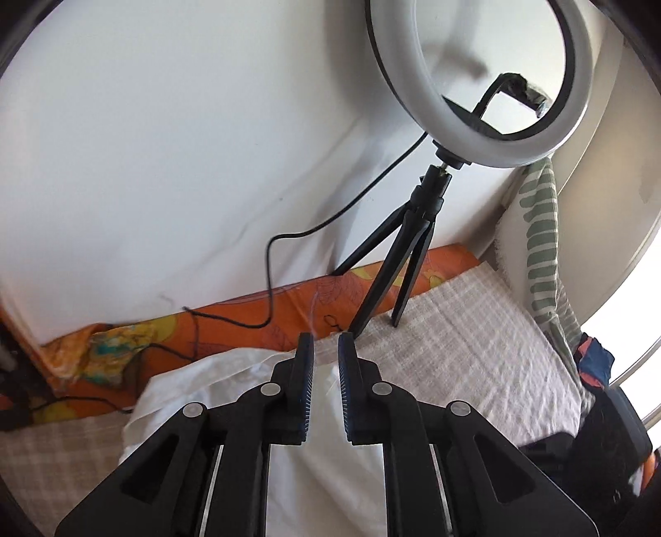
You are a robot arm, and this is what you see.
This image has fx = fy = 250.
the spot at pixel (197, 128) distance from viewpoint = 122 mm
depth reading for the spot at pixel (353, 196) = 258 mm
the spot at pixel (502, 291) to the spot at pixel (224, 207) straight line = 646 mm
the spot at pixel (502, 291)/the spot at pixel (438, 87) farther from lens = the spot at pixel (502, 291)
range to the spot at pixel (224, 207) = 181 mm
